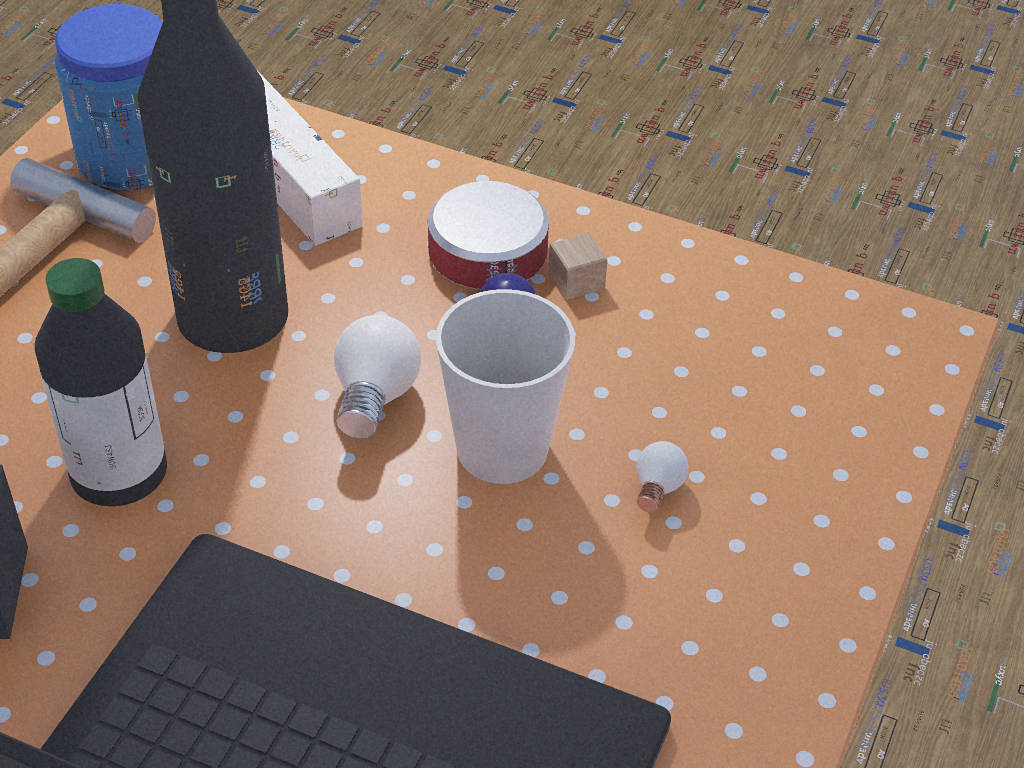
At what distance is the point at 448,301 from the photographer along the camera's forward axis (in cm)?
113.1

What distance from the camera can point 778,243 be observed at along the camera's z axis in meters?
2.179

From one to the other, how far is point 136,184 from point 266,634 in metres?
0.418

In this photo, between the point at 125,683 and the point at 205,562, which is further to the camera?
the point at 205,562

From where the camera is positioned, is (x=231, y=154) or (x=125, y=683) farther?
(x=231, y=154)

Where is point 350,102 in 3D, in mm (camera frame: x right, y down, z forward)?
(-235, -409, 2369)

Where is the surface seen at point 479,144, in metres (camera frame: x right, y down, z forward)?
(-0.046, -0.339, 2.309)

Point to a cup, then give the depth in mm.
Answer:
(504, 353), 1022 mm

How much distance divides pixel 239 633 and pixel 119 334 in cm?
18.2

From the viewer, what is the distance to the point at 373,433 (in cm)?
101.5

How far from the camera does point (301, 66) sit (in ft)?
7.962

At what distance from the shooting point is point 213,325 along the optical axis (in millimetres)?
1073

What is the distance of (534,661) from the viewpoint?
91.5 centimetres

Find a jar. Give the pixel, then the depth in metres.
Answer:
(107, 91), 1.132 metres

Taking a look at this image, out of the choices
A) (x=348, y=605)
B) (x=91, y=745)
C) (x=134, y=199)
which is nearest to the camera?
(x=91, y=745)

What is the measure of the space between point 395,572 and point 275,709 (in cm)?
12.0

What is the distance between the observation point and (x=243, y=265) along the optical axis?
104.0 centimetres

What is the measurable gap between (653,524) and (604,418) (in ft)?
0.299

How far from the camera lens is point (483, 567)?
0.974 m
